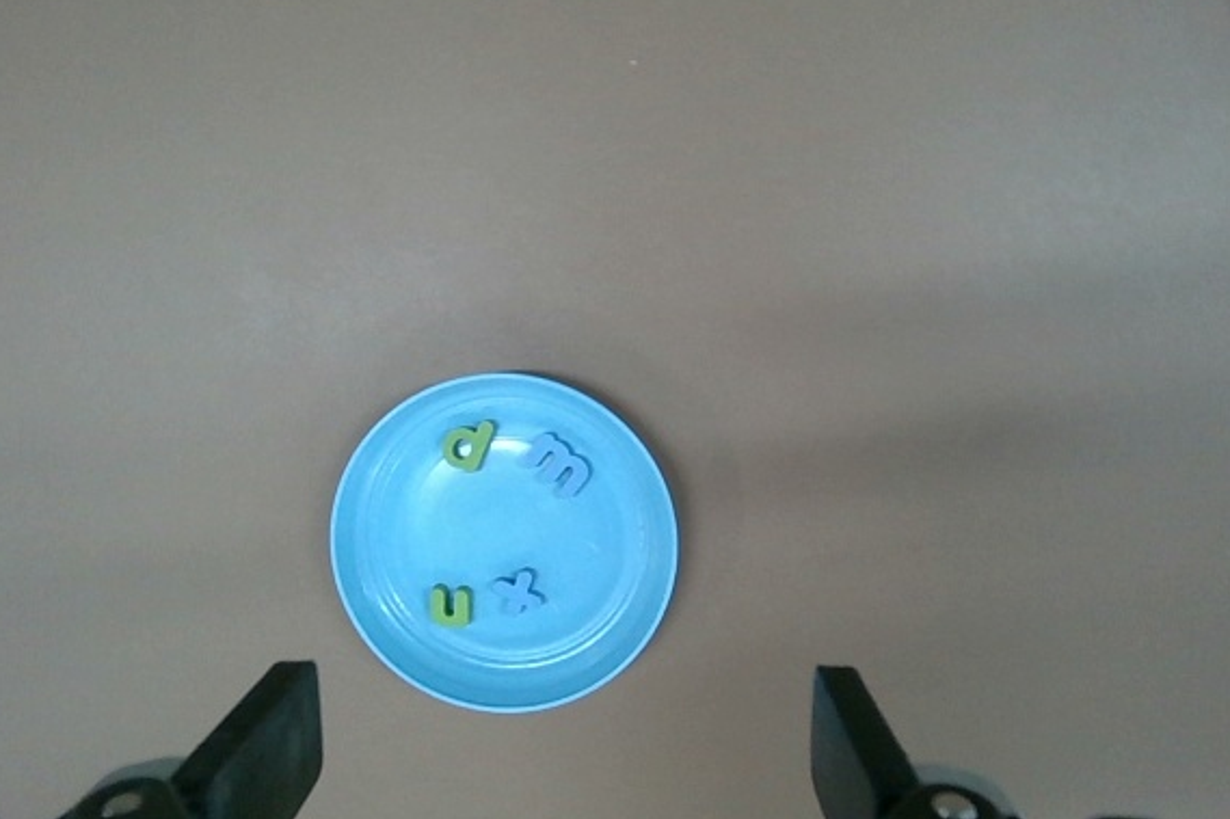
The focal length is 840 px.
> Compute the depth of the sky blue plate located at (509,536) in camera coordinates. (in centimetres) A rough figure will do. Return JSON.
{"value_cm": 50}
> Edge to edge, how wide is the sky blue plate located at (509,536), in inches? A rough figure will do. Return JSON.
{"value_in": 8}
